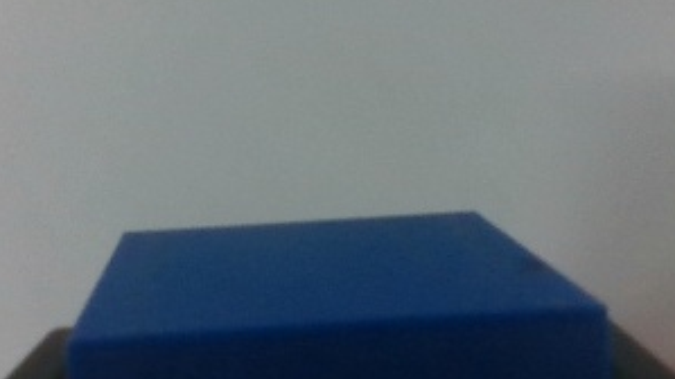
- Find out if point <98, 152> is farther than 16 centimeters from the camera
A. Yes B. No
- A. Yes
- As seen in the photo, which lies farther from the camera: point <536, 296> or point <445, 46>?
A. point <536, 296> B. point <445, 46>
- B. point <445, 46>
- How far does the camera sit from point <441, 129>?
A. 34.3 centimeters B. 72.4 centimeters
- A. 34.3 centimeters
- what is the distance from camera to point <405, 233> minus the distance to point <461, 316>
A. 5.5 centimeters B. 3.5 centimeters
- B. 3.5 centimeters
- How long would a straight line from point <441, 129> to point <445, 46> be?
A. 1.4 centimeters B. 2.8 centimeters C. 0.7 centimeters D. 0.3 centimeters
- B. 2.8 centimeters
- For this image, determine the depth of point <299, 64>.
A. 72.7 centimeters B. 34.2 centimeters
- B. 34.2 centimeters
